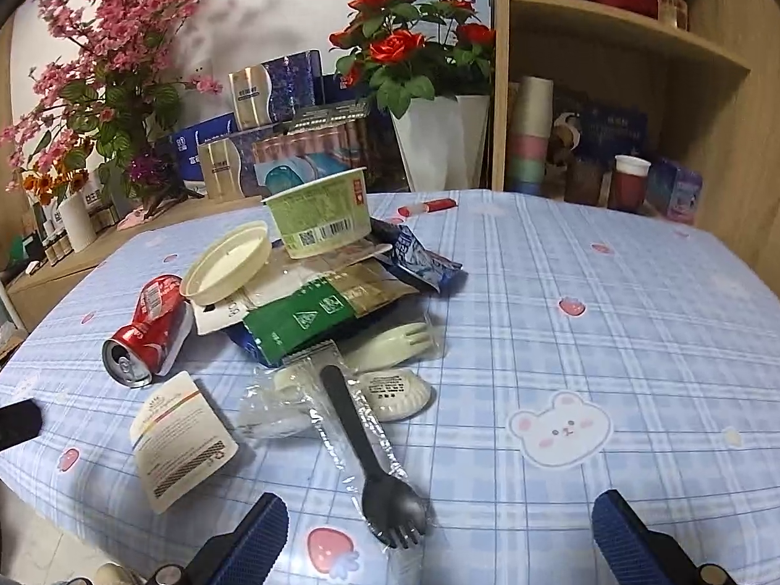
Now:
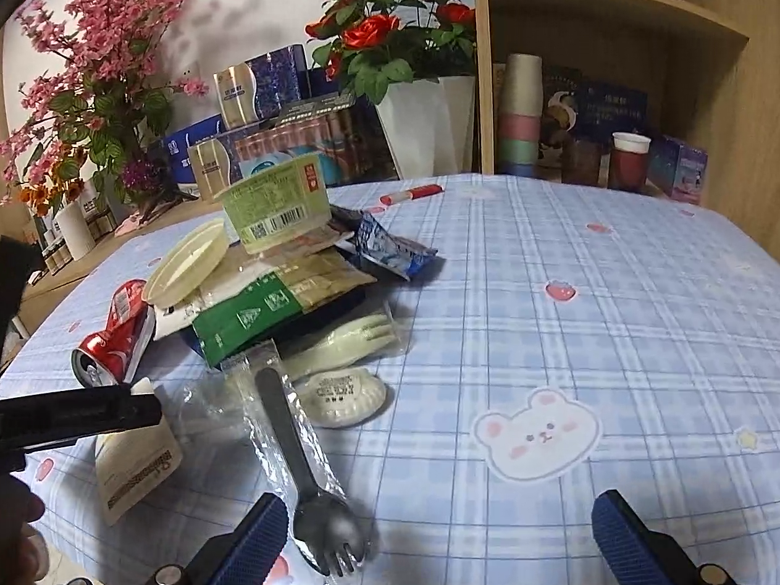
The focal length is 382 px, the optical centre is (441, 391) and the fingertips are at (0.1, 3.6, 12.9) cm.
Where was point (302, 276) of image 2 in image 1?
[352, 283]
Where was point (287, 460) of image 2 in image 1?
[355, 448]
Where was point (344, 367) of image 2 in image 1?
[389, 368]
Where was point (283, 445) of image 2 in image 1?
[350, 435]
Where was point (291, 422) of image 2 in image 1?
[356, 415]
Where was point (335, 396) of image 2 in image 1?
[386, 393]
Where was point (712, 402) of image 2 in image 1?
[703, 406]
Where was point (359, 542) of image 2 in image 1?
[421, 518]
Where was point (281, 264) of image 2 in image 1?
[326, 270]
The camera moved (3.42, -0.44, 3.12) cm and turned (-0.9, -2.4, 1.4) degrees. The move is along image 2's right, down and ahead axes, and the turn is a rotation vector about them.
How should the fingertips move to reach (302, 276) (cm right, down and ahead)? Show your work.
Match in image 1: (352, 283)
Lens distortion: too large to triangulate
Depth ≈ 21.9 cm
Right of the camera ≈ -8.7 cm
Down from the camera ≈ -7.1 cm
Offset = (right, down, depth) − fingertips = (-8.7, -7.1, 21.9) − (0.1, 3.6, 12.9) = (-8.8, -10.7, 9.0) cm
Between the fingers? no
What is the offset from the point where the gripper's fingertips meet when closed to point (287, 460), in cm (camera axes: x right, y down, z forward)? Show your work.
Match in image 1: (355, 448)
Lens distortion: too large to triangulate
Depth ≈ 16.3 cm
Right of the camera ≈ -7.1 cm
Down from the camera ≈ 3.2 cm
Offset = (right, down, depth) − fingertips = (-7.1, 3.2, 16.3) − (0.1, 3.6, 12.9) = (-7.2, -0.4, 3.4) cm
Between the fingers? no
